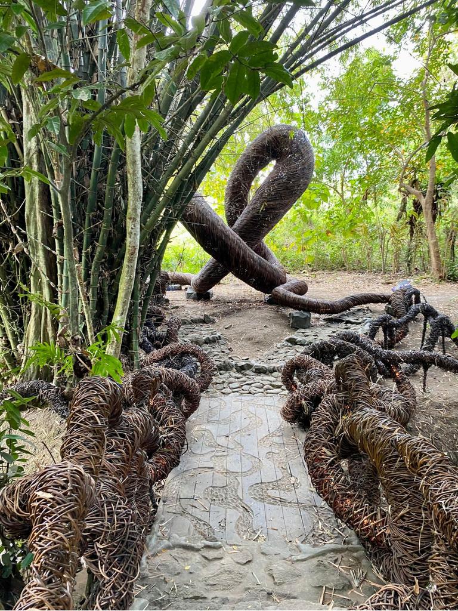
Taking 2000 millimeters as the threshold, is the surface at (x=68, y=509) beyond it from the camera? No.
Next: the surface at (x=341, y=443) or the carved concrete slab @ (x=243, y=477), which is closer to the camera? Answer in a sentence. Looking at the surface at (x=341, y=443) and the carved concrete slab @ (x=243, y=477), what sits nearer the lens is the surface at (x=341, y=443).
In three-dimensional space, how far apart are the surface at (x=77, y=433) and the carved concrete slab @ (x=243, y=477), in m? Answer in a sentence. The distance from the surface at (x=77, y=433) to the carved concrete slab @ (x=243, y=477) is 1.744 meters.
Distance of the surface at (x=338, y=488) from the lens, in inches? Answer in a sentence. The z-distance from the camera to the surface at (x=338, y=488) is 96.1 inches.
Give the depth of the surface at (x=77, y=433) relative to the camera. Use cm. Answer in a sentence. Relative to the camera, the surface at (x=77, y=433) sits at a depth of 187.3 centimeters.
